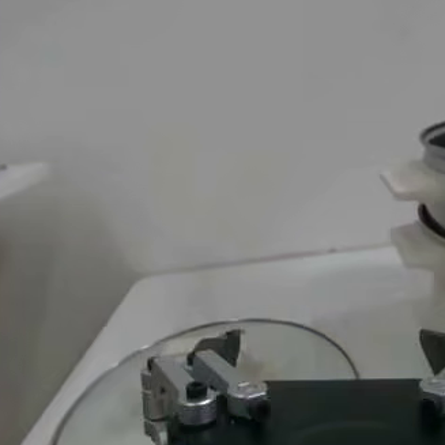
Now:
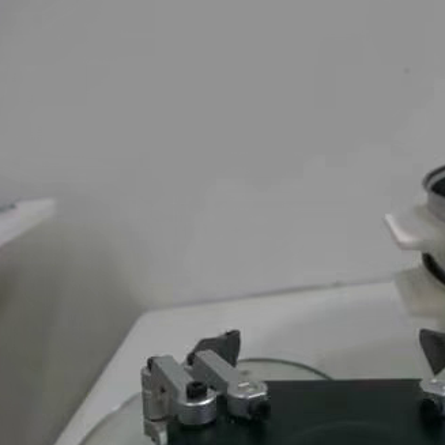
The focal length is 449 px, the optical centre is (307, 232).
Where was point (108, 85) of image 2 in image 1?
[98, 44]
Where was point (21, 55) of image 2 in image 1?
[7, 12]
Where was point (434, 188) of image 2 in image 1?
[431, 141]
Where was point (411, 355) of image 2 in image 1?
[410, 318]
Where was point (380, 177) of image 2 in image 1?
[376, 141]
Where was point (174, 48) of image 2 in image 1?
[166, 6]
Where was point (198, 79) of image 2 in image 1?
[190, 39]
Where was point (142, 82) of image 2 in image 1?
[133, 41]
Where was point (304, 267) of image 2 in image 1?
[299, 232]
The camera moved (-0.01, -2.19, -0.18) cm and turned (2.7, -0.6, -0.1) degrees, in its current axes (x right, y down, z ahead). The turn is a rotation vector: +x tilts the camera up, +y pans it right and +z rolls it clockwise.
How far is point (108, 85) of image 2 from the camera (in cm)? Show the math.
Same point in image 1: (98, 44)
Lens distortion: small
Corrected for the turn = (98, 44) rotated by (-2.7, 0.6, 0.1) degrees = (108, 69)
Parallax in y = 69 - 85 = -16 px
Pixels from centre = 69 - 232 = -163 px
Depth = (focal length * move down - pixels from centre * move ahead) / parallax = (449 * (-2.19) - (-163) * (-0.18)) / (-16) = (-983.31 - 29.34) / (-16) = -1012.65 / (-16) = 63.3 cm
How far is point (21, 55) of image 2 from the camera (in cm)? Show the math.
Same point in image 1: (7, 12)
Lens distortion: too large to triangulate
Estimated depth: about 61.2 cm
